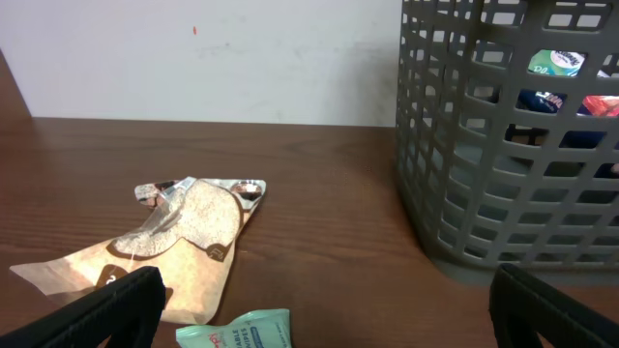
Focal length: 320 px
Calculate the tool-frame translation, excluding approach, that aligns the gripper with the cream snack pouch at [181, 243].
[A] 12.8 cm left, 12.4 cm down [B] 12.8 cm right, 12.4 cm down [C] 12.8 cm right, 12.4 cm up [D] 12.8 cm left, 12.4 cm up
A

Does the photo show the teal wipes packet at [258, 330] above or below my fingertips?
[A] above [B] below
B

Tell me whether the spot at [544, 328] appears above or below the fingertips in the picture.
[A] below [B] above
A

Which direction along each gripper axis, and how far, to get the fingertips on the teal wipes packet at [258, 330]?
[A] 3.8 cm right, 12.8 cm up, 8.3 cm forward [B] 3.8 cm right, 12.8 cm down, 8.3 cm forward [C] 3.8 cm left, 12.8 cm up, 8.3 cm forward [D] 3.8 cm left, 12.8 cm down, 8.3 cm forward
D

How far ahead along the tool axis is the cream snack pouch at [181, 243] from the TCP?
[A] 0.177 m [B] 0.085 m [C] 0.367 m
A

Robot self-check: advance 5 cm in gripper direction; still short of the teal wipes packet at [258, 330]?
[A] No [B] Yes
B

